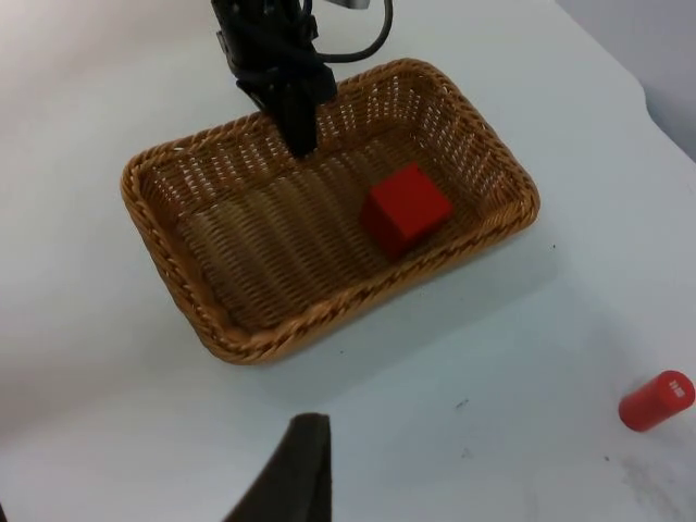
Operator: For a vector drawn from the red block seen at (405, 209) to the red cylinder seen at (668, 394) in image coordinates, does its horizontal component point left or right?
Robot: right
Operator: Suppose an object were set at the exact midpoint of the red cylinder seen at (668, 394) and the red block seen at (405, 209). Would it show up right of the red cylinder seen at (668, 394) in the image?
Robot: no
